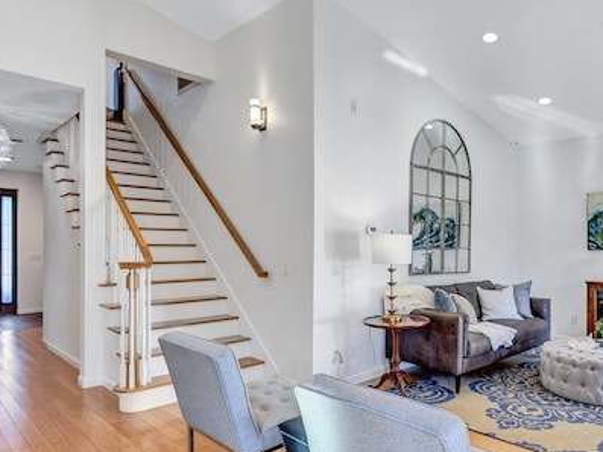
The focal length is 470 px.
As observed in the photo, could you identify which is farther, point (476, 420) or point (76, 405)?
point (76, 405)

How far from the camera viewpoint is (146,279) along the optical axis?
4001mm

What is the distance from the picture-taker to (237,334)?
4871 millimetres

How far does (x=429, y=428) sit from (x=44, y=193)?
21.8 ft

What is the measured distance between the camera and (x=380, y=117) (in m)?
4.70

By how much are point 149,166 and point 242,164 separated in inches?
92.8

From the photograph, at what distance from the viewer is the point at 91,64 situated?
4.81 meters

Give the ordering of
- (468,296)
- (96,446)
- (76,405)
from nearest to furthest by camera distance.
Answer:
(96,446) → (76,405) → (468,296)

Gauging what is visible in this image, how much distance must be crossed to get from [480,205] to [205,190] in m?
3.42

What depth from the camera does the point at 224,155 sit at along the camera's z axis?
17.5 feet

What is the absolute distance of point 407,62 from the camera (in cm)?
494

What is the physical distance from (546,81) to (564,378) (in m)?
3.01

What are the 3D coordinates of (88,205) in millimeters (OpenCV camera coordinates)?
(-1958, -181, 4771)

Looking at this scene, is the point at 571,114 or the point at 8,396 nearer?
the point at 8,396

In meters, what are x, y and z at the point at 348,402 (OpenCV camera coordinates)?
(0.15, 0.57, 1.47)

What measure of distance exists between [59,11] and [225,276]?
2.85m

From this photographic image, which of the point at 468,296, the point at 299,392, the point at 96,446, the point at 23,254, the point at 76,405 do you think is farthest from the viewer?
the point at 23,254

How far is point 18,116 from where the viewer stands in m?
5.71

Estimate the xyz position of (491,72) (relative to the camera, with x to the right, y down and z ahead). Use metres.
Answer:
(2.01, -1.63, 4.75)

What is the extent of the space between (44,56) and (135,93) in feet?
9.79

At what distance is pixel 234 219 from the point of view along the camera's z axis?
5088mm

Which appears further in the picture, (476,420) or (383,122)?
(383,122)

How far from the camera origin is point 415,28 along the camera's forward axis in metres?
4.41
